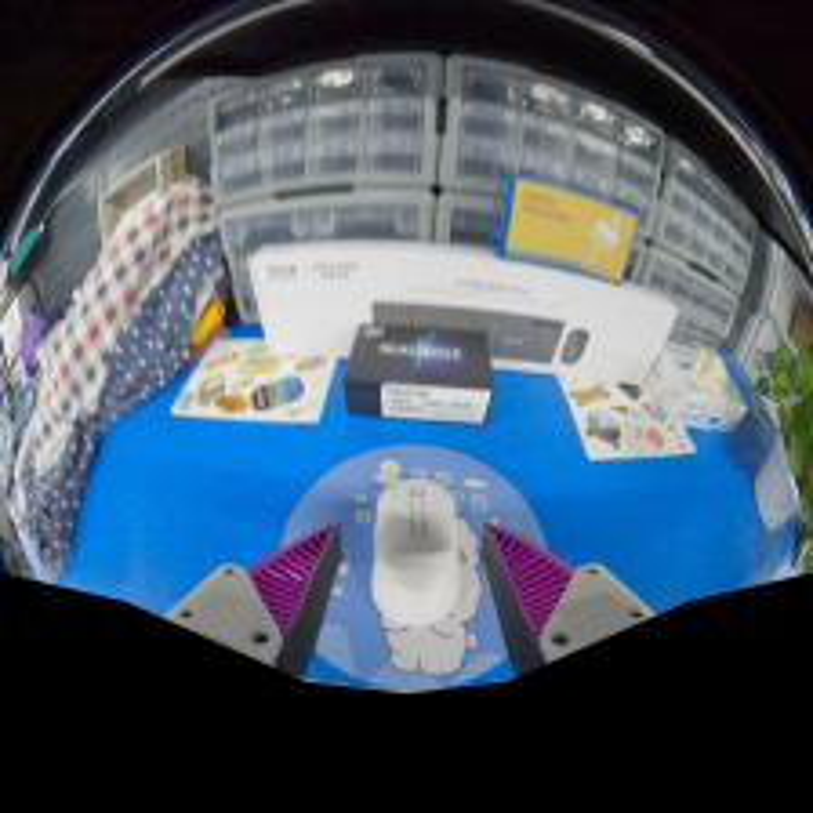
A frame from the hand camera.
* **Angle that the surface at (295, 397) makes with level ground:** 2°
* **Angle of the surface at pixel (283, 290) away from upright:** 2°
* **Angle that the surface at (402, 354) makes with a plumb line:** 85°
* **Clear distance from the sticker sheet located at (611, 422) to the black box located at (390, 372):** 11.1cm
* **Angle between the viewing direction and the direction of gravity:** 43°
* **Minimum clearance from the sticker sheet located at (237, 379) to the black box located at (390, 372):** 3.1cm
